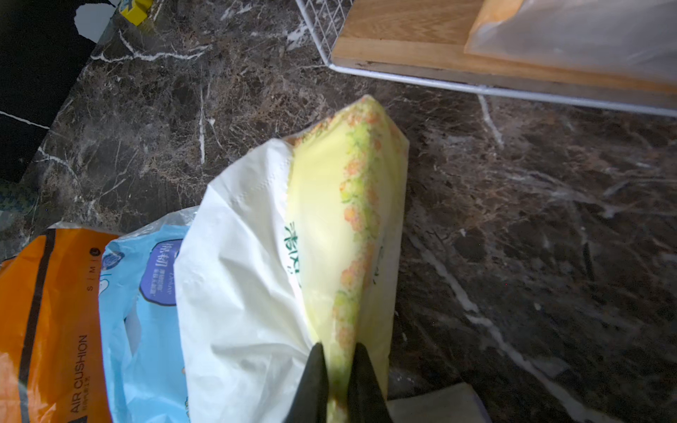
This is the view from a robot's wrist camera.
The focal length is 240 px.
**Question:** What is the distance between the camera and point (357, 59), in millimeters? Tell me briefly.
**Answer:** In camera coordinates, point (357, 59) has a depth of 167 millimeters.

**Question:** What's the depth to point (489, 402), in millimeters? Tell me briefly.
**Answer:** Point (489, 402) sits 115 millimeters from the camera.

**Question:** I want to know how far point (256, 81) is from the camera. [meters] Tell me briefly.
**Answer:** The range from the camera to point (256, 81) is 0.224 meters.

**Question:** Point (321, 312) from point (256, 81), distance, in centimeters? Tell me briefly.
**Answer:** In the real scene, point (321, 312) and point (256, 81) are separated by 21.9 centimeters, point to point.

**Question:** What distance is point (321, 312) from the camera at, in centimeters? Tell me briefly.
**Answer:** From the viewpoint of this photo, point (321, 312) is 8.0 centimeters away.

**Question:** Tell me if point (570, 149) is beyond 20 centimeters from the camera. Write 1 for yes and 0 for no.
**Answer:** 0

